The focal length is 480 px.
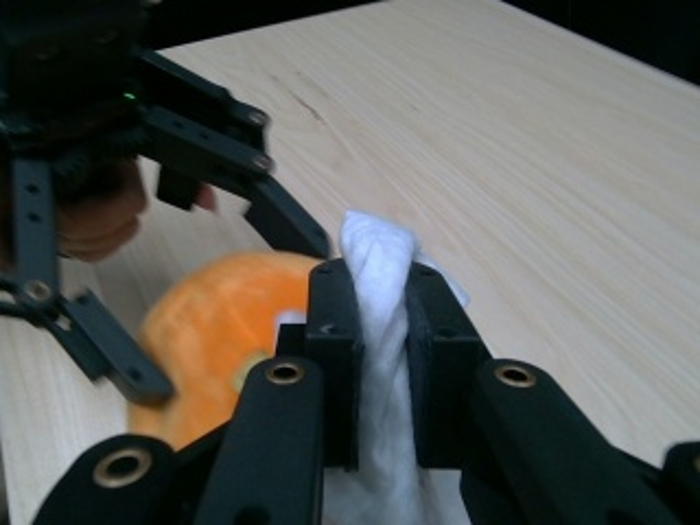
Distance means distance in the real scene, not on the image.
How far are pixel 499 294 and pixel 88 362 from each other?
8.51 inches

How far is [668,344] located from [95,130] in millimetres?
290

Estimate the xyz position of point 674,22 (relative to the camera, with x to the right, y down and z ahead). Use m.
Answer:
(0.873, -0.646, 1.324)

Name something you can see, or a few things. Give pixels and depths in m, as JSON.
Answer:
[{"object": "white wipe", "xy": [381, 329], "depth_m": 0.090}, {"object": "pumpkin", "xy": [222, 329], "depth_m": 0.120}]

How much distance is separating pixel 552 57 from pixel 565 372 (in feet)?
1.213

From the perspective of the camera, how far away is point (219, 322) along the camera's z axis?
0.400 feet

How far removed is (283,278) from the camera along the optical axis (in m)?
0.134

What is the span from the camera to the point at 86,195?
0.591ft

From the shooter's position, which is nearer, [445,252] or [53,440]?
[53,440]

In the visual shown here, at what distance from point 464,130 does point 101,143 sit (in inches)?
11.71

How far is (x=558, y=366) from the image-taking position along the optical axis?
24.6 centimetres

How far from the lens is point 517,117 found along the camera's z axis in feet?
1.338

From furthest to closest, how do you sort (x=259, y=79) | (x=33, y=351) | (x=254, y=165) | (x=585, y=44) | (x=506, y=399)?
(x=585, y=44) > (x=259, y=79) > (x=33, y=351) > (x=254, y=165) > (x=506, y=399)

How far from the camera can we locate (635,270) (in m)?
0.294

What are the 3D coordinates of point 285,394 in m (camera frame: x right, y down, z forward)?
(-0.009, 0.018, 0.063)

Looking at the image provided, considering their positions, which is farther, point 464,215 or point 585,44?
point 585,44

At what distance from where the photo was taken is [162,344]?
0.129 m

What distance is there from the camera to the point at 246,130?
195 mm
